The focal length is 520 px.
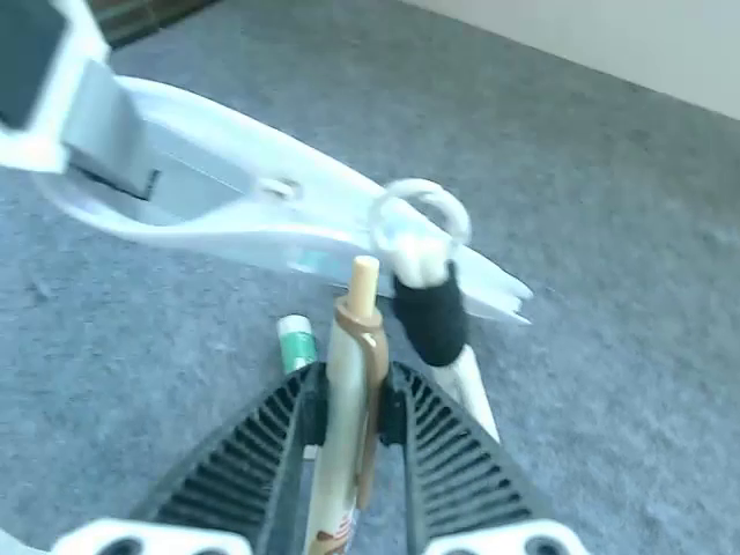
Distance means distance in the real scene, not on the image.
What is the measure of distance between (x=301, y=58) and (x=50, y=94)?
0.447 metres

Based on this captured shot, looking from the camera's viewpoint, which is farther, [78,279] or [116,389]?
[78,279]

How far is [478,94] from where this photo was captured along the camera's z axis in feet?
1.508

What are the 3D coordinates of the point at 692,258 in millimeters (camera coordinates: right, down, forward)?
(195, -12, 330)

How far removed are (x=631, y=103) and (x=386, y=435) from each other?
0.408m

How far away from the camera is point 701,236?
339 millimetres

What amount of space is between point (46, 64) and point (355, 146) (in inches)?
12.78

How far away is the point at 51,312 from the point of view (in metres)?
0.360

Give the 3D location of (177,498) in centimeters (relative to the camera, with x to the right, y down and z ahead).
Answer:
(-3.2, 3.4, 8.2)

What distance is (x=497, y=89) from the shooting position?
460mm

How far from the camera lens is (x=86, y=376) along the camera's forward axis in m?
0.325

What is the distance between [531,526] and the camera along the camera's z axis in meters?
0.076

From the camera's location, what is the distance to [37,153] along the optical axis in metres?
0.124

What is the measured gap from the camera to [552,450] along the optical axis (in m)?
0.267

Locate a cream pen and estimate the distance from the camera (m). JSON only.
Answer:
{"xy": [353, 348], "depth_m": 0.122}

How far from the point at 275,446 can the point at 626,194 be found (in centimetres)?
34.2

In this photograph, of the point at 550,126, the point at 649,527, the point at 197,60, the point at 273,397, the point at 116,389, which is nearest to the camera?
the point at 273,397

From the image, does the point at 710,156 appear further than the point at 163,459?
Yes
